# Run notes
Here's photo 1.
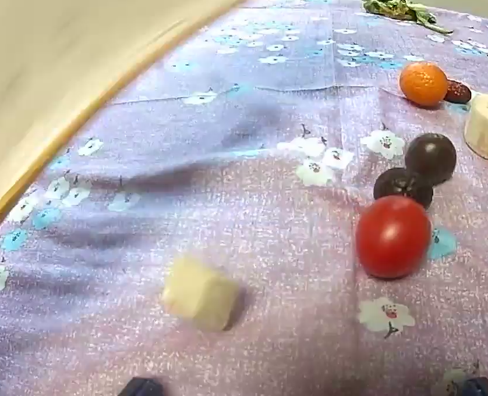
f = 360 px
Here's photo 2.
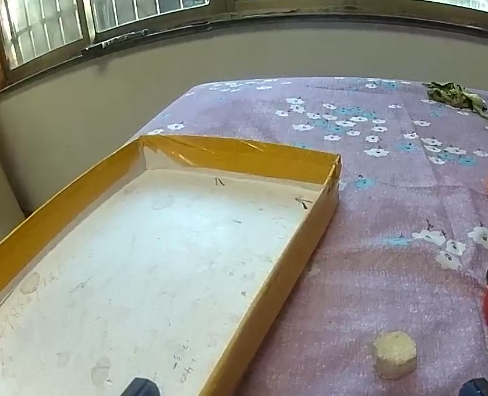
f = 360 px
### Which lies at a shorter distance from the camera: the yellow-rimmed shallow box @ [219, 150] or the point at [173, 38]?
The yellow-rimmed shallow box @ [219, 150].

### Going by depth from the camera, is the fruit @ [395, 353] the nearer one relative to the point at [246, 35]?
Yes.

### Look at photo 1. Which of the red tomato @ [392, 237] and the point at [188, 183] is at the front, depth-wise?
The red tomato @ [392, 237].

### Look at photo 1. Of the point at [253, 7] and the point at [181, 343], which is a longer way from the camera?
The point at [253, 7].

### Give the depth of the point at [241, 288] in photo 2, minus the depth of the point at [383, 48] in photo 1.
-10.1 centimeters.

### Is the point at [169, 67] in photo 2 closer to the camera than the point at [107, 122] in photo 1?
No.

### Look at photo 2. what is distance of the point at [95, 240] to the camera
Around 30.6 centimeters.

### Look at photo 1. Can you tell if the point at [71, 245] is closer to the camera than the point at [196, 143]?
Yes.

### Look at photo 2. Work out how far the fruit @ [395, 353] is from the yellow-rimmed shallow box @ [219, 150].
Around 25.9 centimeters.

